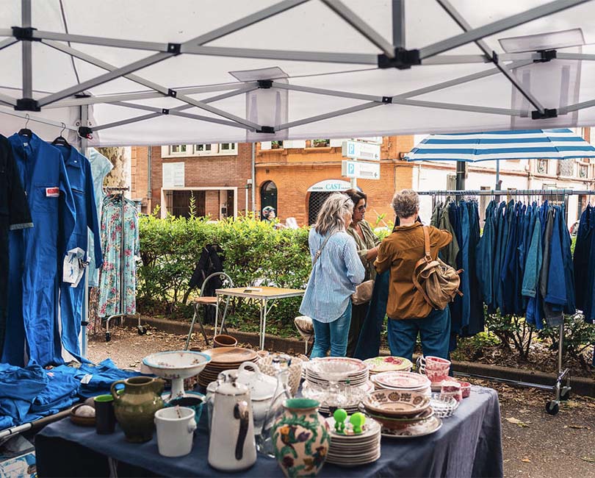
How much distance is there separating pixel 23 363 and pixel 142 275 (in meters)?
4.26

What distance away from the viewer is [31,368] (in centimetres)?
316

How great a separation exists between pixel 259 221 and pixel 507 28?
581 cm

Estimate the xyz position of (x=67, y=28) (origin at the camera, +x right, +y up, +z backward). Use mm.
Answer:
(-1374, 1259, -3744)

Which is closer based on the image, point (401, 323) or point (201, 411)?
point (201, 411)

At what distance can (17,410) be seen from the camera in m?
2.86

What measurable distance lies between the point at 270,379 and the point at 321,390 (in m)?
0.28

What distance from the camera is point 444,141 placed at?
7113 millimetres

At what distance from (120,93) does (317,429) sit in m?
3.50

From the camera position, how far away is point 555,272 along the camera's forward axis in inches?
192

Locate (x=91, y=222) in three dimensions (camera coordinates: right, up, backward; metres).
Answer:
(-1.54, 0.12, -4.68)

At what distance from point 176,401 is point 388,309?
248 cm

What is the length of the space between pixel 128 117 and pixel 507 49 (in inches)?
119

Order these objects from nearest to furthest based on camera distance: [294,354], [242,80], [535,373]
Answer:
[242,80]
[535,373]
[294,354]

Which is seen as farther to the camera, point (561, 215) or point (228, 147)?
point (228, 147)

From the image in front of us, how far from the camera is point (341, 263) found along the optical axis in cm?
479

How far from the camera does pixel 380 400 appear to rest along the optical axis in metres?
2.53

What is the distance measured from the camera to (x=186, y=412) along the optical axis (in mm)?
2229

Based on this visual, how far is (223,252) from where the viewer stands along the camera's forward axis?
7.74 meters

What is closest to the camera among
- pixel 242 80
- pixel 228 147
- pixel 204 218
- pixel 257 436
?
pixel 257 436

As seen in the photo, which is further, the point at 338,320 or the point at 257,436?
the point at 338,320

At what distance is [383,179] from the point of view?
21.6 metres

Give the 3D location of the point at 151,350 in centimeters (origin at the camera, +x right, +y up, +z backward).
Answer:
(-165, -126, -708)
